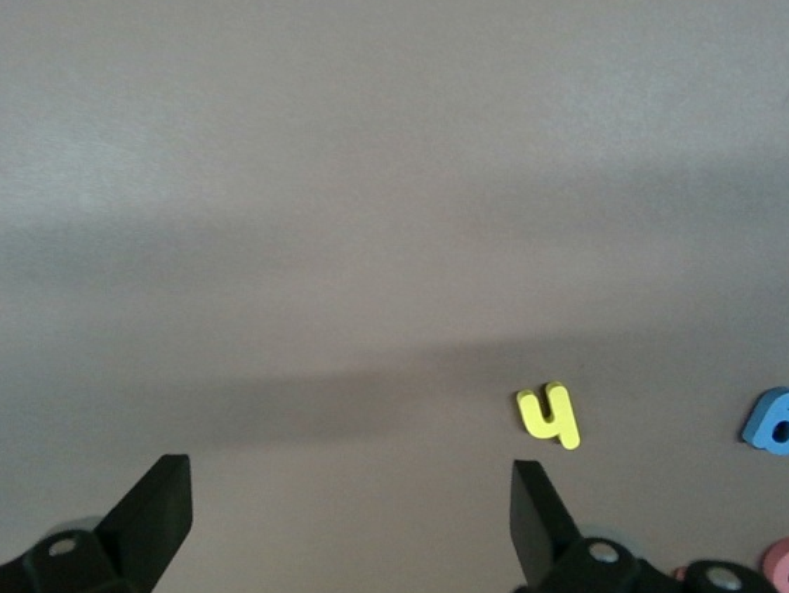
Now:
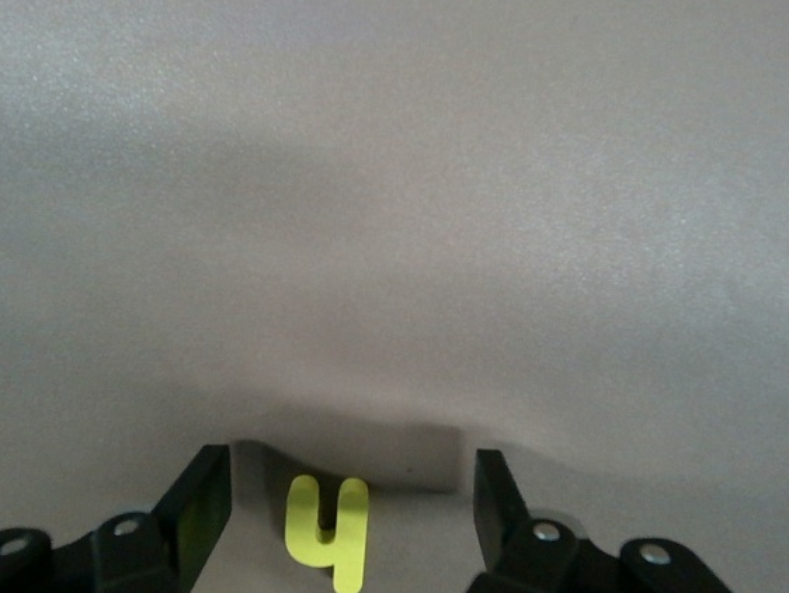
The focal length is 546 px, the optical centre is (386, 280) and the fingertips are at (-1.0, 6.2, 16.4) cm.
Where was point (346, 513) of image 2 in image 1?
[556, 402]
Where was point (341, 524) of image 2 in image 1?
[555, 409]
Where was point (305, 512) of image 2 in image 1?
[531, 408]
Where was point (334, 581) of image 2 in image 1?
[562, 442]
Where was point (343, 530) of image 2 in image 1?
[558, 412]
